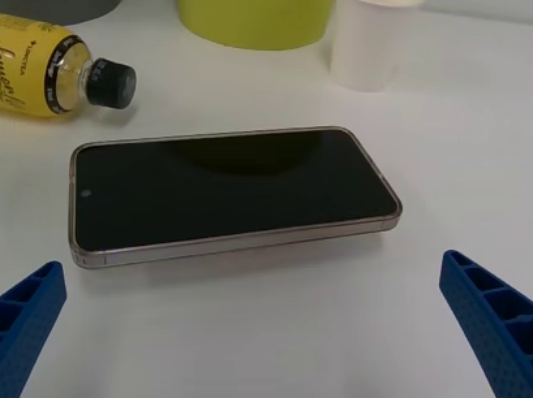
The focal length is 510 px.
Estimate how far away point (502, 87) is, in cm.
47.2
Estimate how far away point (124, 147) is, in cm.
27.5
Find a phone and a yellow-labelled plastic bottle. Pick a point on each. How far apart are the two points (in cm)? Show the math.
Phone: pixel (128, 202), depth ≈ 24.2 cm
Yellow-labelled plastic bottle: pixel (21, 65), depth ≈ 32.0 cm
Offset in the image plane ≈ 11.4 cm
Depth offset = 32.0 − 24.2 = 7.8 cm
Distance = √(offset in the image plane² + depth offset²) = √(11.4² + 7.8²) = 13.8 cm
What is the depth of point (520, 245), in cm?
30.1
